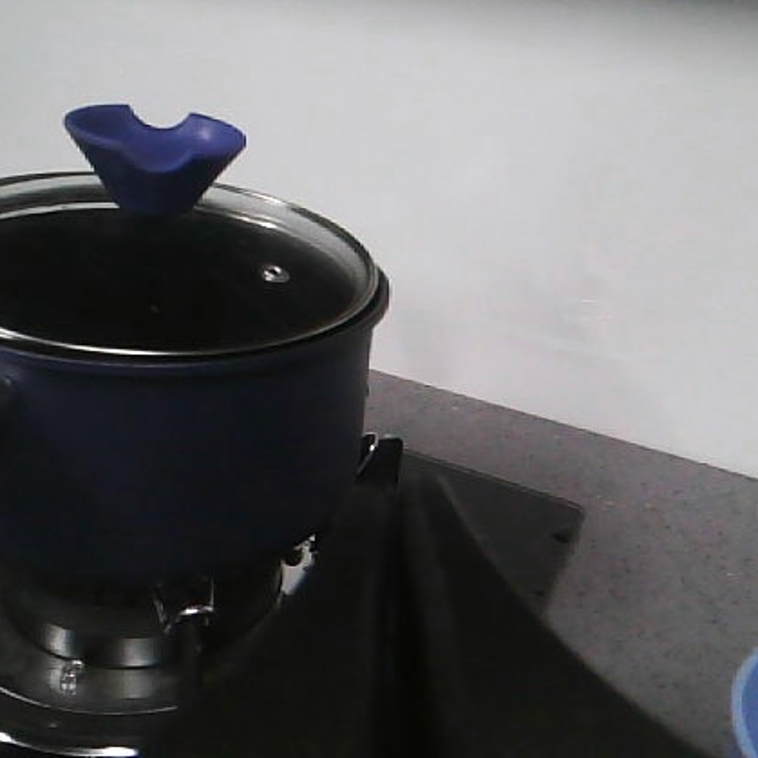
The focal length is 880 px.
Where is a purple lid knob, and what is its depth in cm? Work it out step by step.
Pixel: (154, 170)
Endpoints: (145, 214), (156, 126)
Apparent size = sqrt((156 - 145)^2 + (214 - 126)^2) = 89 px
Actual size: about 3.1 cm
Distance = focal length * actual size / apparent size = 880 * 3.1 / 89 = 30.7 cm
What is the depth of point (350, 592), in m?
0.08
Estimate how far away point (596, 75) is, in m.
0.50
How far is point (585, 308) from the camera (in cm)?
53.8
